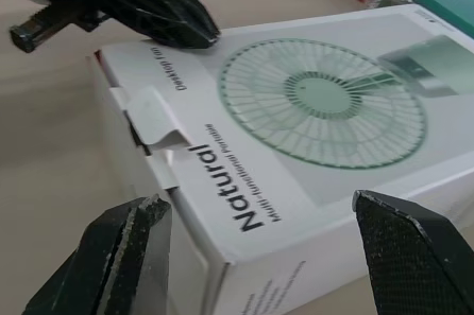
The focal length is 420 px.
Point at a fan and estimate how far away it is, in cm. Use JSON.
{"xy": [321, 103], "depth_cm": 21.2}
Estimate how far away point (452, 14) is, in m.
0.327
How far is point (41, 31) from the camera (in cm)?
21.3
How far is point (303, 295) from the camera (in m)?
0.210
